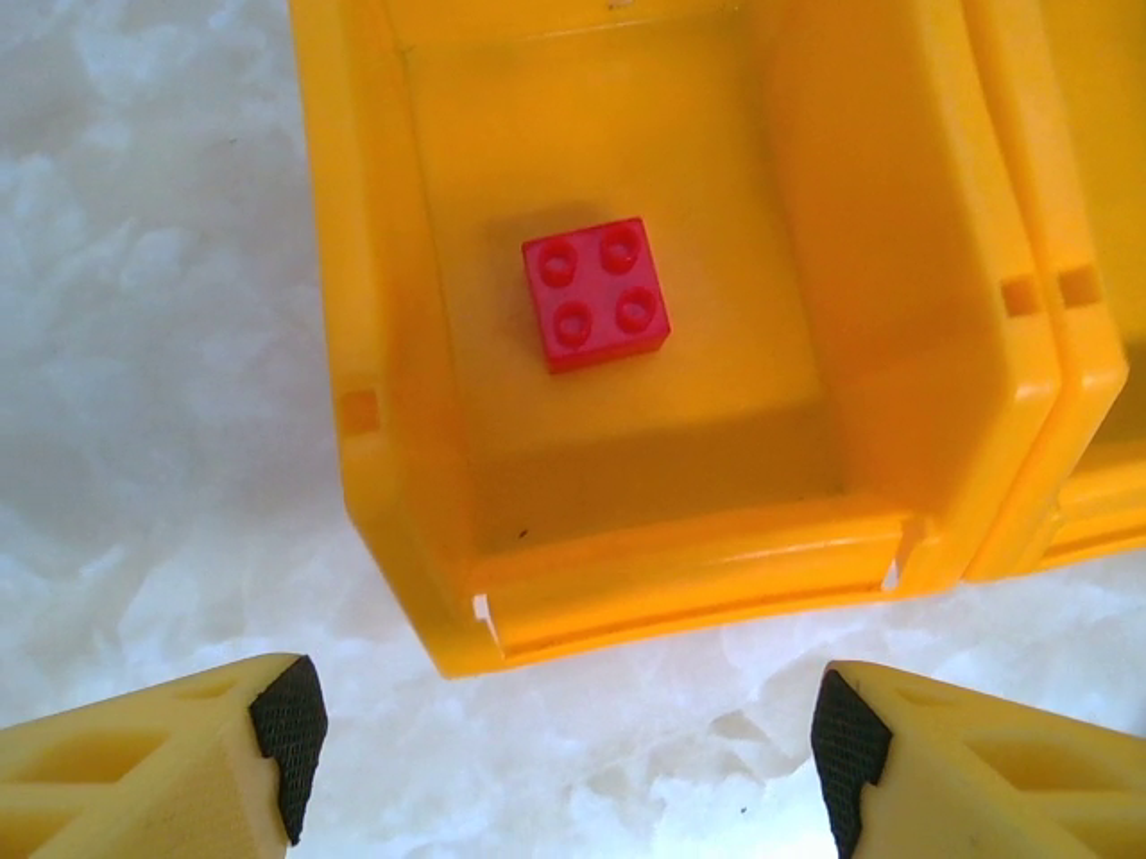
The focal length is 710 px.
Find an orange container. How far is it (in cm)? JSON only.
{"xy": [681, 600], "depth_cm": 15.2}
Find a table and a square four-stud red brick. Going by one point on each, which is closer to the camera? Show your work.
Table: pixel (144, 358), depth ~ 19.6 cm
Square four-stud red brick: pixel (597, 294), depth ~ 17.6 cm
Compare the depths: 17.6 < 19.6
Closer: square four-stud red brick
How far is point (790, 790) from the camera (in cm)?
18.6
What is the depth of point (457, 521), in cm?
16.0
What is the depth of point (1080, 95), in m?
0.202
